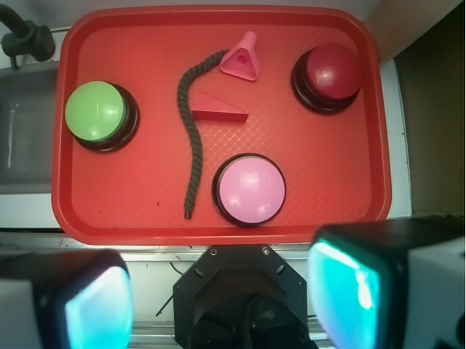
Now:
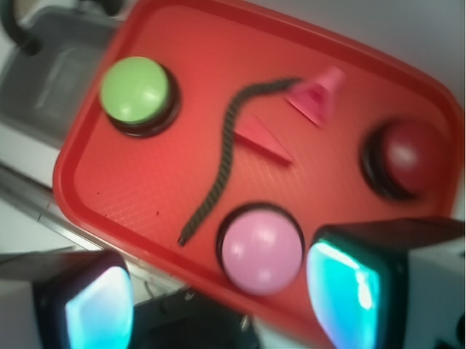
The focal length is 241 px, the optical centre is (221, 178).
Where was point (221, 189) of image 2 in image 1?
[201, 160]
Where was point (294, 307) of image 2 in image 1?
[297, 225]
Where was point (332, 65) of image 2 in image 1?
[244, 30]
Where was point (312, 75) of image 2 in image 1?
[231, 44]
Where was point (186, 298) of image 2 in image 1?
[211, 258]
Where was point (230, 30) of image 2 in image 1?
[151, 34]
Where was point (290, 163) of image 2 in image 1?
[244, 117]
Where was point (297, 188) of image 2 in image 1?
[258, 135]
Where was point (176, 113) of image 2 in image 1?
[136, 117]
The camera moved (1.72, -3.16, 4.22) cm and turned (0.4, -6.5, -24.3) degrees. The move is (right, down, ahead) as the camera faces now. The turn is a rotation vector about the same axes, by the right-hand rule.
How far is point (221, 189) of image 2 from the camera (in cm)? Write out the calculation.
In image 1: (201, 160)
Lens distortion: small
Without the rotation = (201, 160) rotated by (-0.4, 6.5, 24.3) degrees = (236, 161)
Disparity in y = 161 - 189 = -28 px
Pixels from centre = 161 - 178 = -17 px
Depth = (focal length * move down - pixels from centre * move ahead) / disparity = (241 * (-3.16) - (-17) * 4.22) / (-28) = (-761.56 - (-71.74)) / (-28) = -689.82 / (-28) = 24.6 cm
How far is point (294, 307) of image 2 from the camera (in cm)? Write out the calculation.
In image 1: (297, 225)
Lens distortion: too large to triangulate
Estimated depth ≈ 23.4 cm
